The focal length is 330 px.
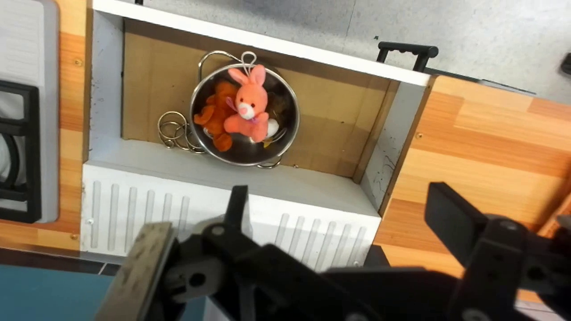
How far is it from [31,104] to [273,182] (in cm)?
24.3

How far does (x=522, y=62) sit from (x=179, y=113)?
0.946 m

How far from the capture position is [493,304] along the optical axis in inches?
2.79

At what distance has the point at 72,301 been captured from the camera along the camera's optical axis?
28.6 centimetres

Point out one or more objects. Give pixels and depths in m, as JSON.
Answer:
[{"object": "pink-red rabbit plush toy", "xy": [253, 100], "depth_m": 0.334}, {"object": "shiny metal pot", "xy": [244, 150], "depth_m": 0.395}, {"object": "darker red-orange plush toy", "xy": [217, 117], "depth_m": 0.364}]

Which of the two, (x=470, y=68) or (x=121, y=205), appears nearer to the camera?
(x=121, y=205)

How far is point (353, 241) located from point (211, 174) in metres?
0.181

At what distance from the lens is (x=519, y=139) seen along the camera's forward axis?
34.3 cm

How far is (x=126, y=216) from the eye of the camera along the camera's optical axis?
356mm

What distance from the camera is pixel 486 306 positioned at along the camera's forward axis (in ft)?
0.232

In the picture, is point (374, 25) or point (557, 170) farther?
point (374, 25)

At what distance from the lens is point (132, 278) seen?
87 mm

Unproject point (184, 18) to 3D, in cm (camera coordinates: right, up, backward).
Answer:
(-9.2, 13.0, -29.8)

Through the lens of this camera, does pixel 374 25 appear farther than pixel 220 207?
Yes

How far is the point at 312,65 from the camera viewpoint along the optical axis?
38.7cm

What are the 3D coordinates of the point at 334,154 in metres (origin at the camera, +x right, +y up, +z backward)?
(0.067, 0.009, -0.437)

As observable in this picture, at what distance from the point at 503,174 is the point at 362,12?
608 mm

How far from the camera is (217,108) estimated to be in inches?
14.35
